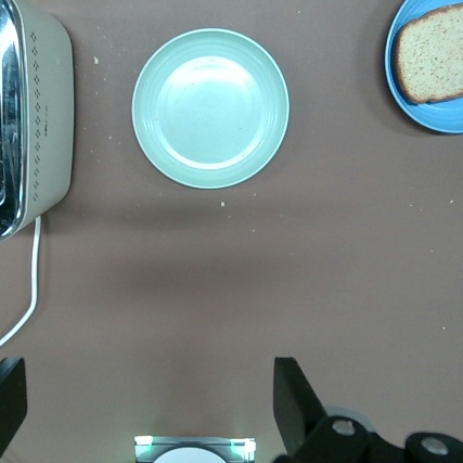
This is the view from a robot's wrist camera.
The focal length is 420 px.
I need the width of the plate @ [211, 102].
(A) 61.2 cm
(B) 19.9 cm
(C) 107.3 cm
(D) 34.9 cm
B
How far does the camera sit from the plate @ [211, 102]?
(A) 54.9 cm
(B) 77.4 cm
A
